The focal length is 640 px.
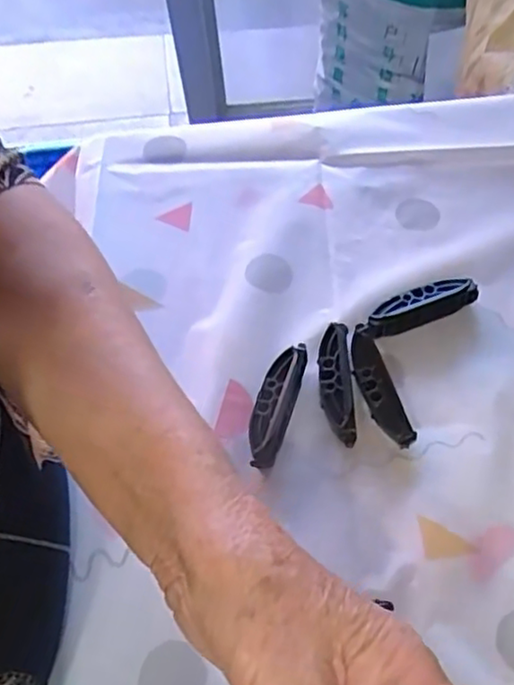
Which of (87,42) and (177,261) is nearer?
(177,261)

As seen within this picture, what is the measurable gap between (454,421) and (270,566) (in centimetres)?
19.4

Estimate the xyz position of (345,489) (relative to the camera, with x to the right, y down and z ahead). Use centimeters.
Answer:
(5.2, 8.4, 35.4)

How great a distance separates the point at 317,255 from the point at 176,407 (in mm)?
222

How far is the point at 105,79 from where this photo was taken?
5.312 feet

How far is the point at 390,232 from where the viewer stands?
0.457m

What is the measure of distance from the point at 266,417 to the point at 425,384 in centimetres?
10.0

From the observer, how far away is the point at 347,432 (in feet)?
1.190

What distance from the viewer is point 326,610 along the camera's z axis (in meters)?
0.208

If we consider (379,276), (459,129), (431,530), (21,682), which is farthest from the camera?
(459,129)

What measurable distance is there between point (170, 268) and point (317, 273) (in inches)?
3.94

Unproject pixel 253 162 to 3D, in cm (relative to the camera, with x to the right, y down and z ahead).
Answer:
(0.1, -13.4, 50.2)

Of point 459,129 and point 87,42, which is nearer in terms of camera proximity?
point 459,129

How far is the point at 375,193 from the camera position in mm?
475

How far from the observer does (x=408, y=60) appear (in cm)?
94.5

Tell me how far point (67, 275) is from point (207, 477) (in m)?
0.115

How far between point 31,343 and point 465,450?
23.6 cm

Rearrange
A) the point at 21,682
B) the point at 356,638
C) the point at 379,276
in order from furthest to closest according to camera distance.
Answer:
1. the point at 379,276
2. the point at 21,682
3. the point at 356,638

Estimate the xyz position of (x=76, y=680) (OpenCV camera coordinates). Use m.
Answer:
(-0.085, 0.164, 0.313)

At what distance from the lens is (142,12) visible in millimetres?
1613

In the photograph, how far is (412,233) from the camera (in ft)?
1.500

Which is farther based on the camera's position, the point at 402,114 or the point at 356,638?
the point at 402,114

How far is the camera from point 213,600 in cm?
21.4
